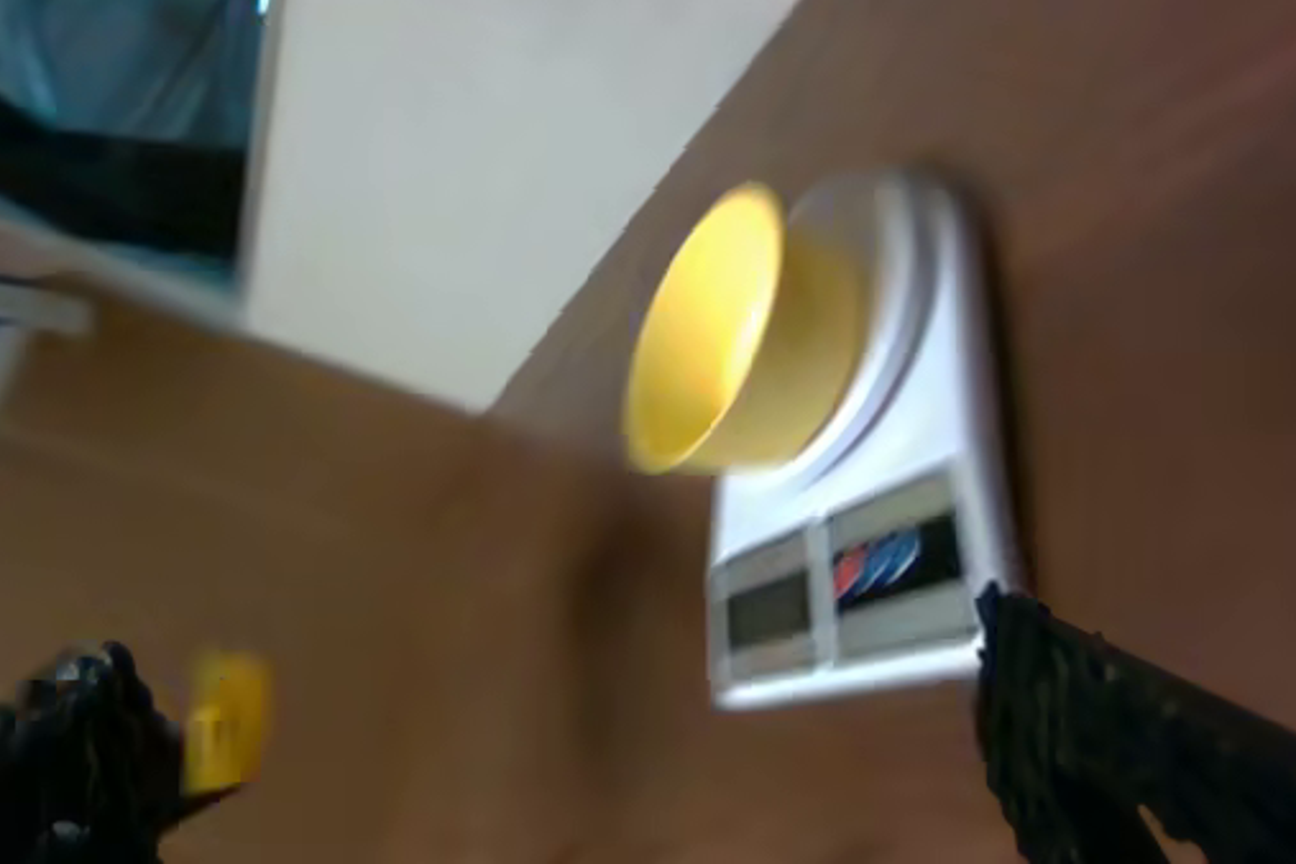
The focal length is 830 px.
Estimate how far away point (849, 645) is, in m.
0.286
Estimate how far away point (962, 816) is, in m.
0.242
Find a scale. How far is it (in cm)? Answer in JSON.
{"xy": [862, 532], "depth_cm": 29.3}
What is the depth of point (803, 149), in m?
0.487
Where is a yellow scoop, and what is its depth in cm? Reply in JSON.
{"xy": [719, 323], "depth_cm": 37.6}
